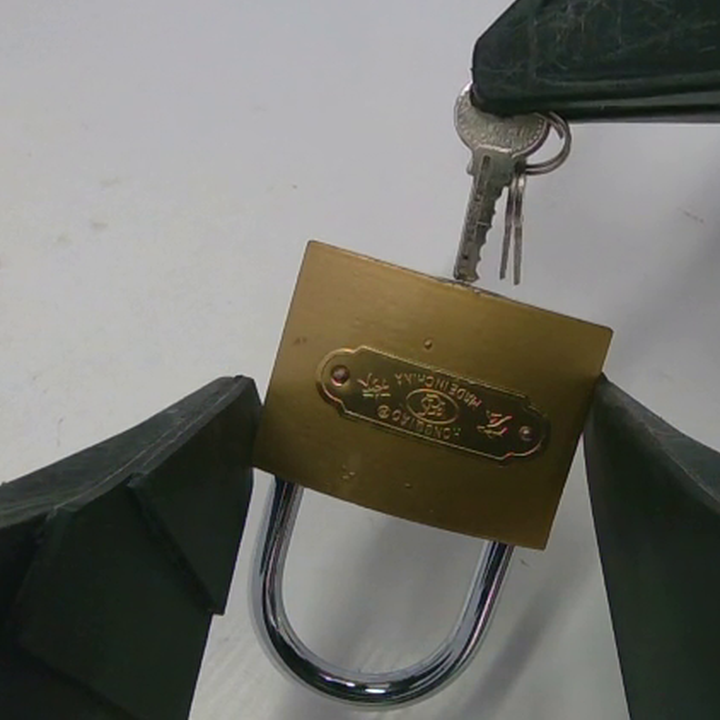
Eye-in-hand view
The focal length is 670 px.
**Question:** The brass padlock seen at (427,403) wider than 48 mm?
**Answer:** Yes.

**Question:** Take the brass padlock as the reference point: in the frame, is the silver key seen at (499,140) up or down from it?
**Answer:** Up.

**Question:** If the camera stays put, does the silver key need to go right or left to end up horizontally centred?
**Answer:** Left.

